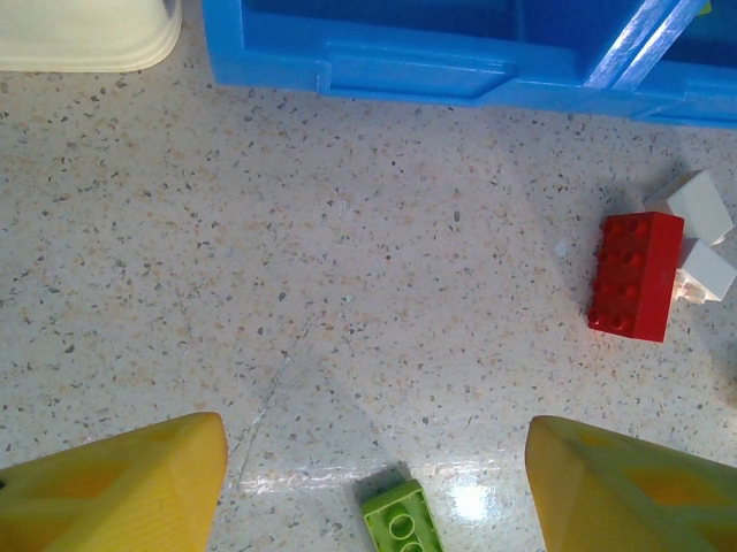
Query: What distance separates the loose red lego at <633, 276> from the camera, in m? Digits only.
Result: 0.222
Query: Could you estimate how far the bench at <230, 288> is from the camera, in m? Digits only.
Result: 0.203
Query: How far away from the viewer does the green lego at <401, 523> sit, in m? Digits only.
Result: 0.218
